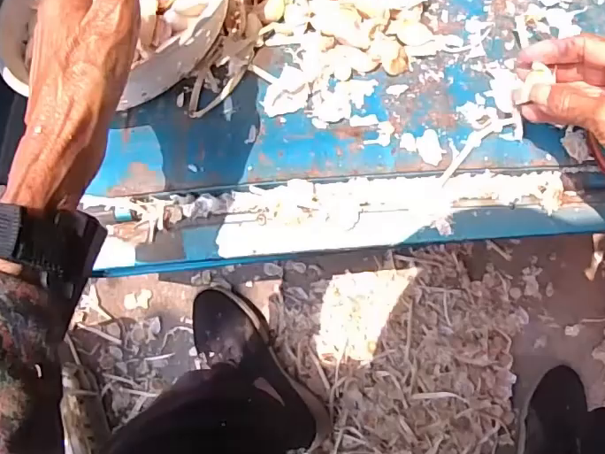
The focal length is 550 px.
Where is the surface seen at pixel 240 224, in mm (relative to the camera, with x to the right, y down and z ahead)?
(-45, -2, 393)

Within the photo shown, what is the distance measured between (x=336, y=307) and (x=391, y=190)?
0.359 m

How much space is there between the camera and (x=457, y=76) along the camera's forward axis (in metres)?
0.413

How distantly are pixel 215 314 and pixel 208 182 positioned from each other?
0.323 m

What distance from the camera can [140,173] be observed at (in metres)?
0.393

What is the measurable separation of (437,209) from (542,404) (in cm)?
40.6

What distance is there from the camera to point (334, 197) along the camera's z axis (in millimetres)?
387

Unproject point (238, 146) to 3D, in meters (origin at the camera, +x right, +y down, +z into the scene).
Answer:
(-0.048, -0.058, 0.396)

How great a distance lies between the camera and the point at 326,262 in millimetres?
745

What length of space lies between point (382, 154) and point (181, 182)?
5.78 inches

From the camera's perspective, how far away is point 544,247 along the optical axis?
0.741 m

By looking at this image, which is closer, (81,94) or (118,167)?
(81,94)

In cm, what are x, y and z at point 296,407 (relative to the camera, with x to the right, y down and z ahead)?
(-1.4, 21.1, 62.4)

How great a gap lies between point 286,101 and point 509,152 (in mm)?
172

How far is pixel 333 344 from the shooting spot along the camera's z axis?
2.285 ft

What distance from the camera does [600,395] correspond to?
0.651 meters

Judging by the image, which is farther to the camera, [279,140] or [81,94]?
[279,140]

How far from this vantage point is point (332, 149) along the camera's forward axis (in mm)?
390

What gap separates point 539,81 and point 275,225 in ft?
0.669

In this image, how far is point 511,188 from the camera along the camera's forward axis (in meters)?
0.382
